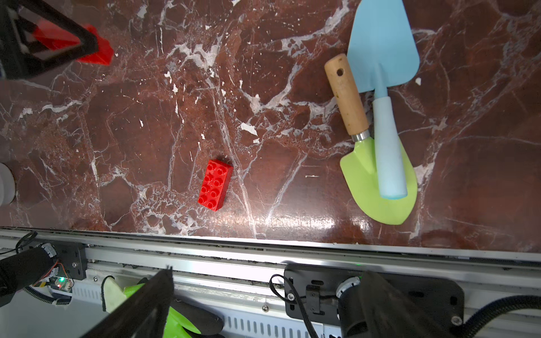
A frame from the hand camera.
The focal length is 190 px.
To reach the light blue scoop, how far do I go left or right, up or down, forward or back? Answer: 13.1cm to the right, 10.1cm up, 17.4cm forward
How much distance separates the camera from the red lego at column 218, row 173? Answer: approx. 26.1cm
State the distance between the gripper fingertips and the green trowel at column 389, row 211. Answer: approx. 19.5cm
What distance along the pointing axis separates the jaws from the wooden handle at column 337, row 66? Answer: approx. 15.7cm
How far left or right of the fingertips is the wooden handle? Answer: 7.8cm to the right
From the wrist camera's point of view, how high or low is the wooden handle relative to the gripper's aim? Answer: 8.9cm up
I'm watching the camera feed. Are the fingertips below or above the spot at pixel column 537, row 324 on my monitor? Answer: above
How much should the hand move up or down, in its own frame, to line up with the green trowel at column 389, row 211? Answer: 5.3cm down
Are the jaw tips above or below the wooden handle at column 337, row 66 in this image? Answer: below
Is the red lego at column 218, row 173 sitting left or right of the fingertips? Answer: left
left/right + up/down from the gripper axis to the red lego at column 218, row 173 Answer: 5.9cm to the left, 3.4cm down
